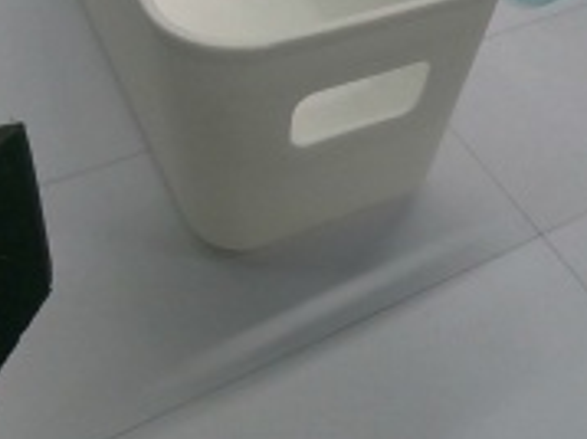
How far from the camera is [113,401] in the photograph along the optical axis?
20.2cm

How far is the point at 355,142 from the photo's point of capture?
0.661 feet

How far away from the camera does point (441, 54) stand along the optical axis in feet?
0.599

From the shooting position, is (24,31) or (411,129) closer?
(411,129)

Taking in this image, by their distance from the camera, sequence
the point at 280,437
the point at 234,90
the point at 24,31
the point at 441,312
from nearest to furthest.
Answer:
the point at 234,90
the point at 280,437
the point at 441,312
the point at 24,31

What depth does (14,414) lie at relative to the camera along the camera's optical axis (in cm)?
20.0

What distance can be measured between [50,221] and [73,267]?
20mm

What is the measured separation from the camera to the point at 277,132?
0.594 feet

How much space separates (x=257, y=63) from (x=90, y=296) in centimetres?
10.2

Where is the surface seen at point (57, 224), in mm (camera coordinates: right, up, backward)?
(-76, -2, -237)

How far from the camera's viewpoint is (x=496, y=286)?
0.229 metres

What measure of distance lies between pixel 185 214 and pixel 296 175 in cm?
4.3

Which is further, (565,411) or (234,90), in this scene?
(565,411)

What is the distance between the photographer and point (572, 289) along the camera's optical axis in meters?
0.230

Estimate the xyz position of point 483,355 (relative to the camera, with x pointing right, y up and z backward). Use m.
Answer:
(0.058, -0.042, -0.215)

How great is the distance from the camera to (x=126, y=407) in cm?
20.1

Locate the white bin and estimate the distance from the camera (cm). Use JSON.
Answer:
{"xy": [296, 1], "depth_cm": 30.3}

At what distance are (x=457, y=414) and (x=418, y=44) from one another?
0.105m
